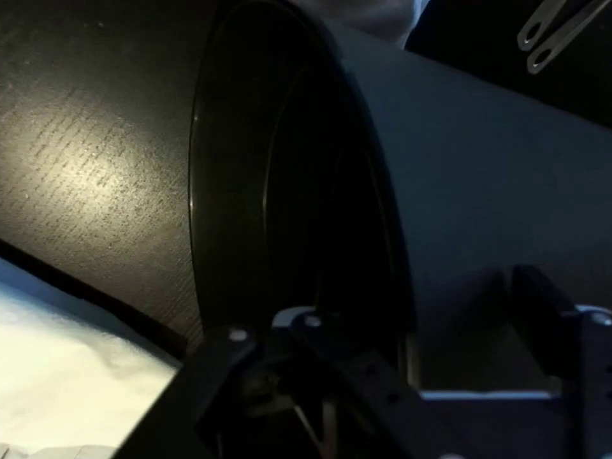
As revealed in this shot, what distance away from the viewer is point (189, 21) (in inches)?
12.06

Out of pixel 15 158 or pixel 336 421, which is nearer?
pixel 336 421

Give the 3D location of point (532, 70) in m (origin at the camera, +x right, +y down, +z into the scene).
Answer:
(0.192, -0.135, 0.383)

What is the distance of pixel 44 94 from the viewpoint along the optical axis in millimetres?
306

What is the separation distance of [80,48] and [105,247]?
0.138 m

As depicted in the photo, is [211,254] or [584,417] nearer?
[584,417]

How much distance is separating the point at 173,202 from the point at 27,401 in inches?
6.92

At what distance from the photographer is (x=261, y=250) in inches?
14.75

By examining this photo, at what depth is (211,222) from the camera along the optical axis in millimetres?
357

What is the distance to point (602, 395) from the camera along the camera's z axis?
3.29 inches

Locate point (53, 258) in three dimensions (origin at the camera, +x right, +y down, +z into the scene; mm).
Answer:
(-180, 21, 352)

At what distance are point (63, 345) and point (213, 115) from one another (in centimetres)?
18.9

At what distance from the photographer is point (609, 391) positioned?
8.4 centimetres

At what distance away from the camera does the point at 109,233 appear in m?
0.353

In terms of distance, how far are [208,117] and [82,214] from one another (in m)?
0.114

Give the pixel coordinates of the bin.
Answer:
[505,160]

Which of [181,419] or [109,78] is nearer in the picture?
[181,419]

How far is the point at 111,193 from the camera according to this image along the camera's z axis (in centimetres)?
34.2
